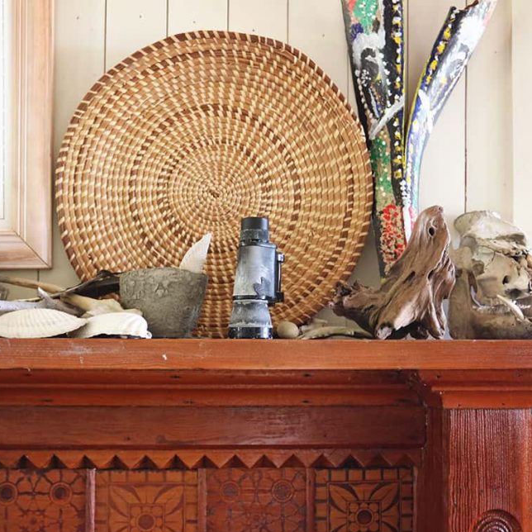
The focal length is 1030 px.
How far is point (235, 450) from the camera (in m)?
1.496
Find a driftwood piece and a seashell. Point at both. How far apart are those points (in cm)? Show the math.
Driftwood piece: pixel (406, 287), depth ≈ 141.3 cm
Seashell: pixel (33, 324), depth ≈ 136.0 cm
Gap in the image plane ≈ 50.8 cm
Depth gap = 141.3 - 136.0 = 5.3 cm
Straight-line distance = sqrt(gap in the image plane^2 + depth gap^2) = sqrt(50.8^2 + 5.3^2) = 51.1 cm
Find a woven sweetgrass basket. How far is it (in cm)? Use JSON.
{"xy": [216, 168], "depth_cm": 162.3}
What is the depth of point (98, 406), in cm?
149.1
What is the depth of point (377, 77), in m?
1.612
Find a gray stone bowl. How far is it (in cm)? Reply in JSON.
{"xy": [165, 298], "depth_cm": 142.9}
